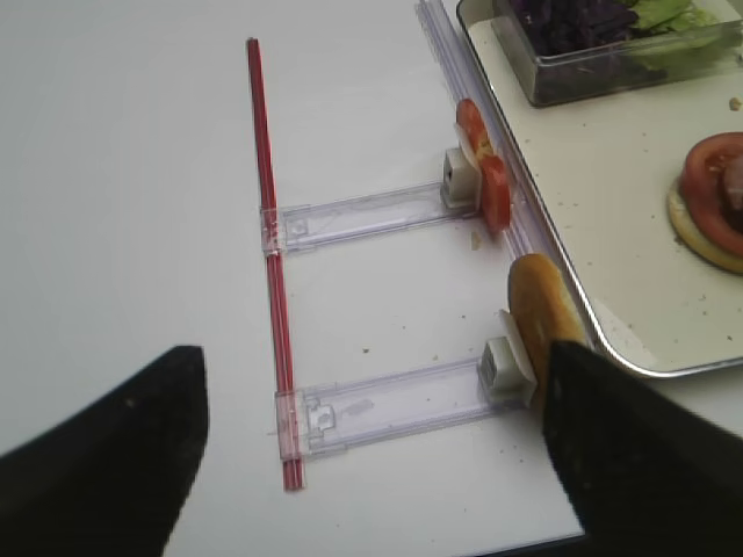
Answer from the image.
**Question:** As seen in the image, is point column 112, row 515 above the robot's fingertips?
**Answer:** No.

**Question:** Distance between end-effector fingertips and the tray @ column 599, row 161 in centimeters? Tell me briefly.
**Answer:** I estimate 35.1 centimeters.

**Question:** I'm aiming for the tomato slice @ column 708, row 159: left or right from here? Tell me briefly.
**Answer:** Right, I think.

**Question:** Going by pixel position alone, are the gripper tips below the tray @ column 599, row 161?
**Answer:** Yes.

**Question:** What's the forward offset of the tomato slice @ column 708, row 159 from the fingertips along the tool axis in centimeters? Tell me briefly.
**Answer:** Roughly 26.6 centimeters.

